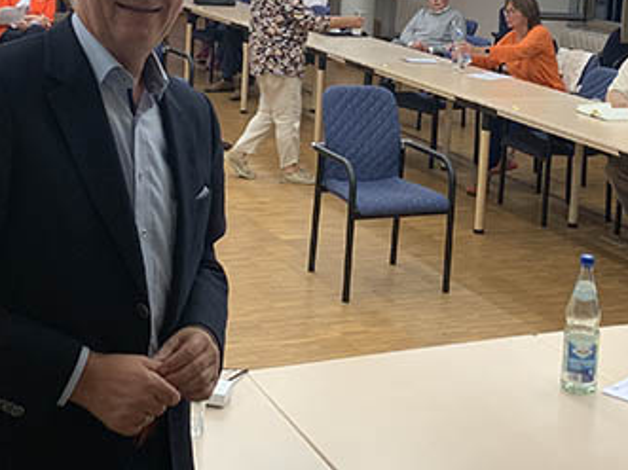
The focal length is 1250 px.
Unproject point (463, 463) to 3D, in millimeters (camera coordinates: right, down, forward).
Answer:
(311, 472, 2627)

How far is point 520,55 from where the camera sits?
881 centimetres

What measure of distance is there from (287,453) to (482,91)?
5.69 m

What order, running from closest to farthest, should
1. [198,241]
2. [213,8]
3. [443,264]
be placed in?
[198,241] → [443,264] → [213,8]

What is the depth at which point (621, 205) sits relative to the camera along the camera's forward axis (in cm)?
762

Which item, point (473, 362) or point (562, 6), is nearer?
point (473, 362)

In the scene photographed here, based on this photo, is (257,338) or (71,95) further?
(257,338)

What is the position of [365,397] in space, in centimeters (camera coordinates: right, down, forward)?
(12, 38, 298)

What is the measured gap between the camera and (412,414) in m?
2.88

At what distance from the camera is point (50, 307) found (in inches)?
68.3

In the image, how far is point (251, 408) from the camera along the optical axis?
9.43 ft

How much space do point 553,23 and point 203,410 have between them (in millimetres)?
13052

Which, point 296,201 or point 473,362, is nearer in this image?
point 473,362

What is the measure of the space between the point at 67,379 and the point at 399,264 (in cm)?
531

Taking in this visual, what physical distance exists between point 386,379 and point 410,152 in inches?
289

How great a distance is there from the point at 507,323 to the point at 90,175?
4.52 meters

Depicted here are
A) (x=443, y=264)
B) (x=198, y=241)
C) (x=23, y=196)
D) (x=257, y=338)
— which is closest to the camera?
(x=23, y=196)

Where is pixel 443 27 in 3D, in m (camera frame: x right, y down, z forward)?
(1.14, -1.83, 10.89)

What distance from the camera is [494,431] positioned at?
9.18 feet

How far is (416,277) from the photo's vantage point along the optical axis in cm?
670

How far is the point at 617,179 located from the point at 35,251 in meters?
6.10

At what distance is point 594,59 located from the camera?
9176 millimetres

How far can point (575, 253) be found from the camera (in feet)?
24.1
